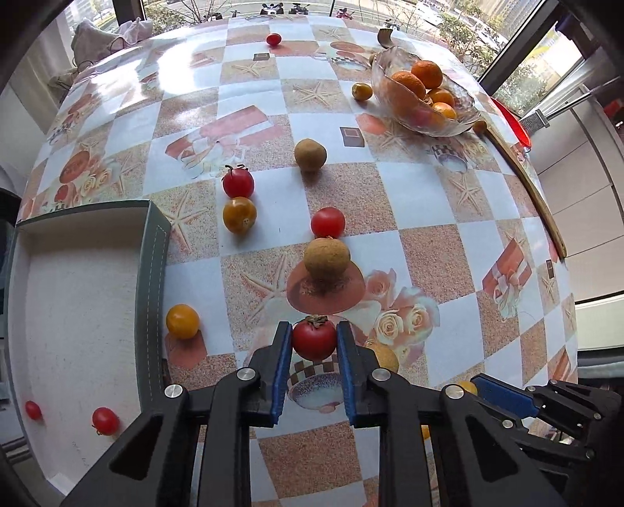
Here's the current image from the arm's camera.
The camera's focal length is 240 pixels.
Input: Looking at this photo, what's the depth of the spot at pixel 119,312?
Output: Maybe 127 millimetres.
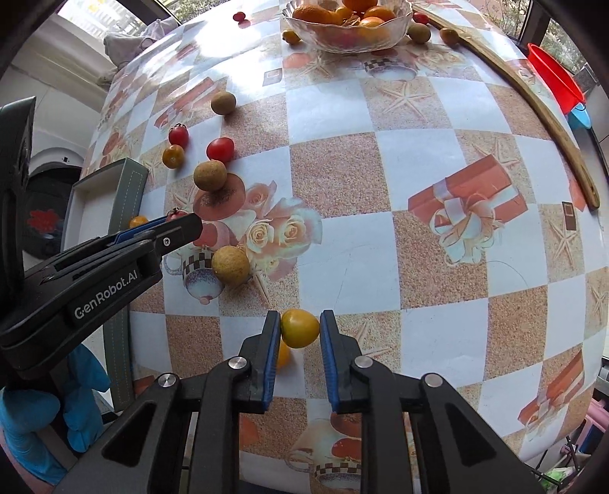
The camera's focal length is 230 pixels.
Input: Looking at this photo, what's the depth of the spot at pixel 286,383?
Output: Maybe 151 millimetres.
